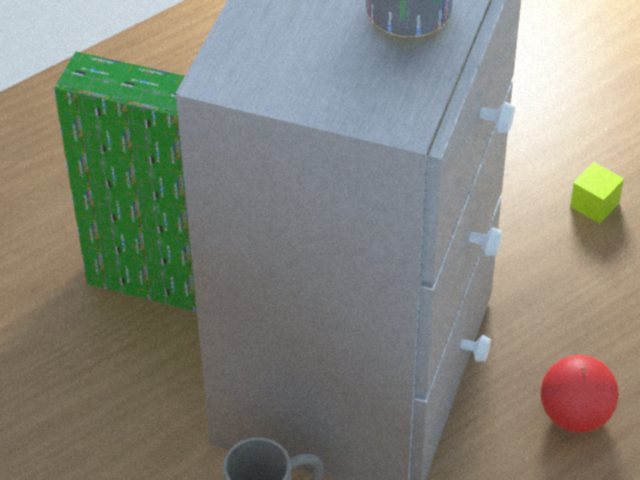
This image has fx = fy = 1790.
Distance of the cube @ (596, 192) from the lens?
1. 0.66 m
2. 0.96 m
3. 1.40 m
4. 2.04 m
4
Which is further off, pixel (521, 56) or pixel (113, 227)?
1. pixel (113, 227)
2. pixel (521, 56)
2
depth from camera for pixel (33, 217)
1. 3.89 m
2. 2.08 m
2
Work out which of pixel (223, 207) and pixel (601, 256) is closer to the camera.
1. pixel (601, 256)
2. pixel (223, 207)
2
Range to pixel (308, 429)?
1. 3.88 m
2. 1.79 m
3. 8.44 m
2
Need depth of pixel (494, 348) from the camera.
1. 0.94 m
2. 1.95 m
3. 0.45 m
2
